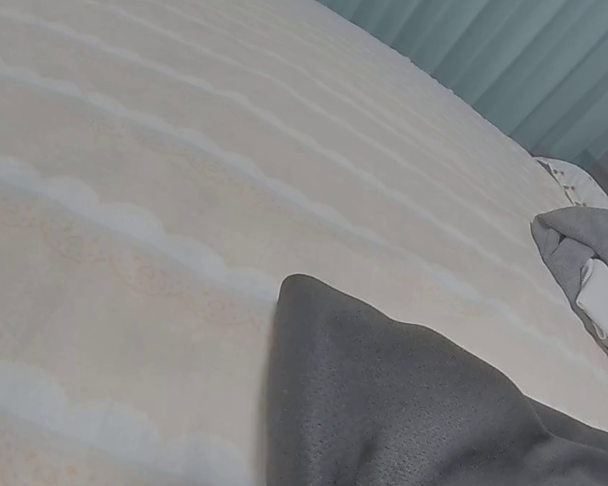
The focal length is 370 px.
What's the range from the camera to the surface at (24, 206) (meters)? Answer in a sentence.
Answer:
I'd estimate 0.125 m.
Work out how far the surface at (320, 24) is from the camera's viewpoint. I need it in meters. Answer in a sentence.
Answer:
I'd say 0.741 m.
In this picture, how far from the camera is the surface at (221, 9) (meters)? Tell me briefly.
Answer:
0.449 m from the camera.
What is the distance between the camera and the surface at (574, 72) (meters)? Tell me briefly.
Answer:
Estimated at 1.263 m.
